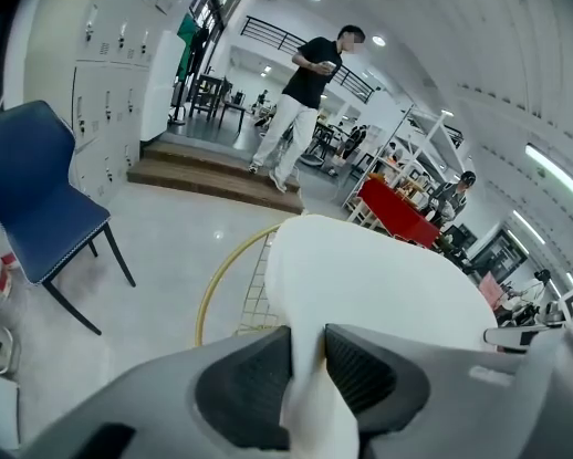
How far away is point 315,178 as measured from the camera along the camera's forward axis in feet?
7.641

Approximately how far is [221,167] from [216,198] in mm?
400

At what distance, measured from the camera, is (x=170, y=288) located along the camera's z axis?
75.4 centimetres

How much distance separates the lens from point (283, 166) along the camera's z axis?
1720 millimetres

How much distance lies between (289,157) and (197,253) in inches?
49.01

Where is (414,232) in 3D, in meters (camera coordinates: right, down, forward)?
(1.175, 0.010, 1.299)

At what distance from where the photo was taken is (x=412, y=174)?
201.1 centimetres

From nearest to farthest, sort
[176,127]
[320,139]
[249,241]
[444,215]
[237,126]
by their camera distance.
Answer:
[249,241], [444,215], [176,127], [237,126], [320,139]

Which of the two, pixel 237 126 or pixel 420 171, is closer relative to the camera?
pixel 420 171

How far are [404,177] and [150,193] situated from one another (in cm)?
268.3

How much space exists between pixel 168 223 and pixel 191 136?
4.136ft

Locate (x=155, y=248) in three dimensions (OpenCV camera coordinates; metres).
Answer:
(-0.790, 0.097, 0.879)

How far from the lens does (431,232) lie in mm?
1392

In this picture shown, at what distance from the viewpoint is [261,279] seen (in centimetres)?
105.6

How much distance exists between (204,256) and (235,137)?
6.528ft

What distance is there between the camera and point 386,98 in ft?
14.326

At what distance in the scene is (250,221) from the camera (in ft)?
4.713

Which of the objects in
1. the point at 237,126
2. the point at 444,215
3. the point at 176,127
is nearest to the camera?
the point at 444,215

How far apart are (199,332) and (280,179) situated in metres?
1.720

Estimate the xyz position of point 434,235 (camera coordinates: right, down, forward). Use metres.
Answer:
(1.590, 0.028, 1.425)

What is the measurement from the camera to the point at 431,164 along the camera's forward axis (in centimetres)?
181.5

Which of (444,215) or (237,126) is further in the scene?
(237,126)
